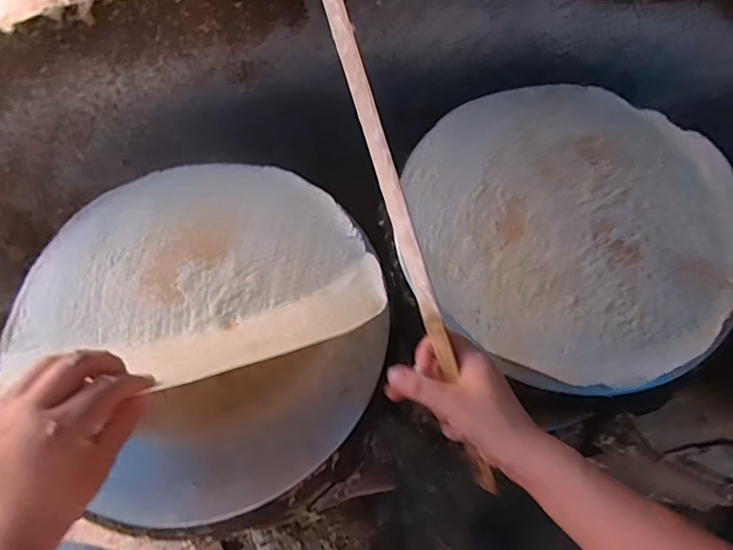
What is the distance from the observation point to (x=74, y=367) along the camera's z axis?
334 mm

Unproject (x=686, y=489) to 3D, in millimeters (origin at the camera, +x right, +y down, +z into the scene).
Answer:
(596, 399, 948)

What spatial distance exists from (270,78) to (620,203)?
474 mm

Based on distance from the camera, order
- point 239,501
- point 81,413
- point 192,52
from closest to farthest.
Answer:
1. point 81,413
2. point 239,501
3. point 192,52

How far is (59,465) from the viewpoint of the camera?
31.1 centimetres

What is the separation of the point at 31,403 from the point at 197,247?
10.60 inches

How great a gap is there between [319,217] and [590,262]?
11.59 inches

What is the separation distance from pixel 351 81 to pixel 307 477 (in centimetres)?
34.2

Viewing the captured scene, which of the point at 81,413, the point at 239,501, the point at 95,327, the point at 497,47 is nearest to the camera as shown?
the point at 81,413

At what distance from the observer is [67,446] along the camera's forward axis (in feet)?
1.021

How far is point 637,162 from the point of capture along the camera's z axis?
0.587 metres

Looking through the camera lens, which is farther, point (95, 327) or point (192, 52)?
point (192, 52)

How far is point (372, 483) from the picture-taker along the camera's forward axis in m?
0.841

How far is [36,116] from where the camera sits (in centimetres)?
66.0

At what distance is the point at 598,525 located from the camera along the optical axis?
0.356 m

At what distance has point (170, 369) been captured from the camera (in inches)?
15.87

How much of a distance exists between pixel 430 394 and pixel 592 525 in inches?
5.61

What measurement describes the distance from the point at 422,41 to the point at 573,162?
0.880ft

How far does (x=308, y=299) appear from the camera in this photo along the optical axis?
527 mm

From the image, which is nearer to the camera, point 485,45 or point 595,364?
point 595,364

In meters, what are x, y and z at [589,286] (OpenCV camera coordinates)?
(0.231, 0.012, 0.531)

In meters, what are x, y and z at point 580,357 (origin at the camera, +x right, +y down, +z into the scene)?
(0.209, 0.080, 0.500)

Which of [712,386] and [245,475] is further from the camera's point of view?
[712,386]
